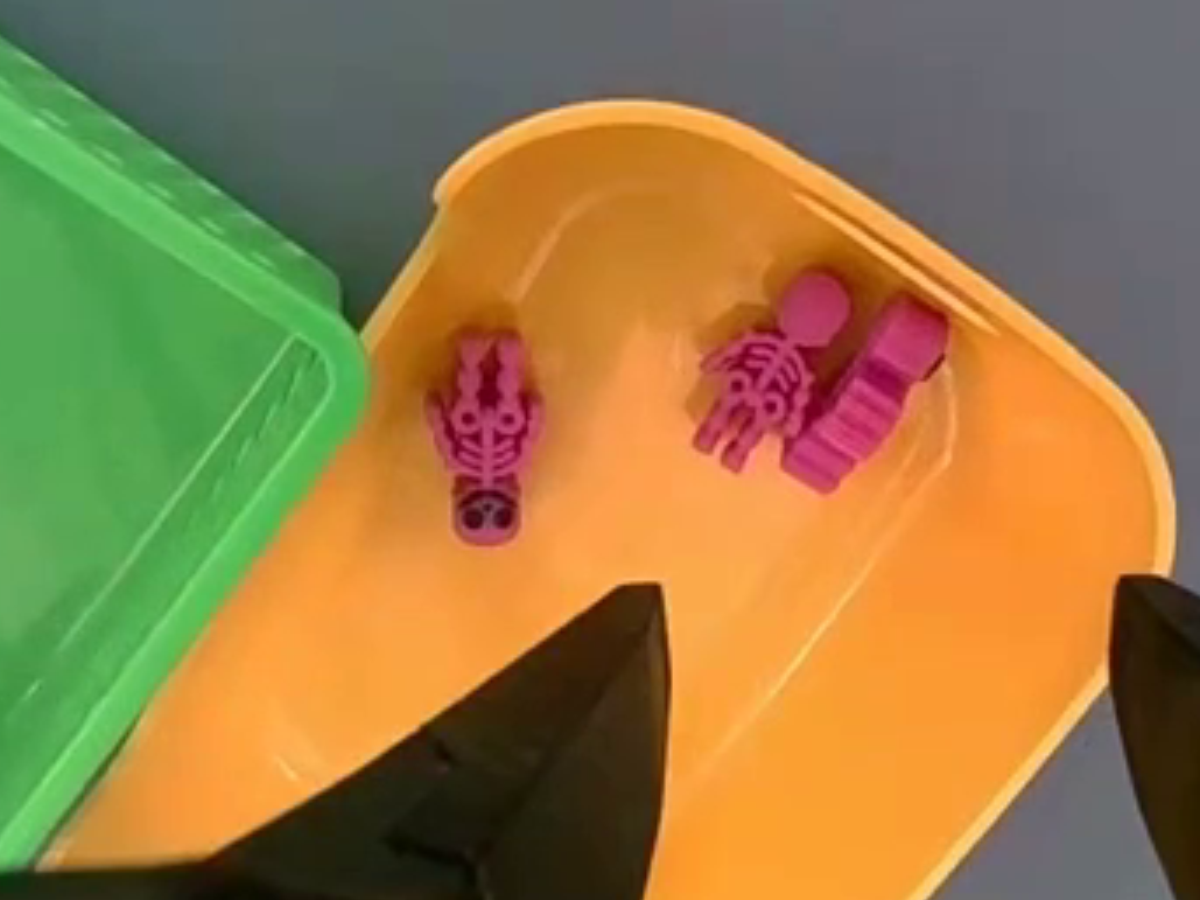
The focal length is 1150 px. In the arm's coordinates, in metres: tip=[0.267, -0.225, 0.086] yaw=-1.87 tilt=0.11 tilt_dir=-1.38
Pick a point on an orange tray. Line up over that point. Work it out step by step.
Orange tray: pixel (890, 611)
Where the gripper would land: (795, 425)
Gap right in the image ≈ 0.017 m
Gap up in the image ≈ -0.034 m
Image right, in the arm's axes = (cos(yaw), sin(yaw)) = (cos(-1.87), sin(-1.87)) = (-0.295, -0.956)
Image up, in the arm's axes = (-sin(yaw), cos(yaw)) = (0.956, -0.295)
Move = gap right * image right + gap up * image up = 0.017 * (-0.295, -0.956) + (-0.034) * (0.956, -0.295) = (-0.038, -0.006) m
Target = tip + move = (0.267, -0.225) + (-0.038, -0.006) = (0.229, -0.231) m
Distance to move = sqrt((-0.038)^2 + (-0.006)^2) = 0.038 m
Lined up before the move (within 0.02 m)? 0.038 >= 0.02, so no
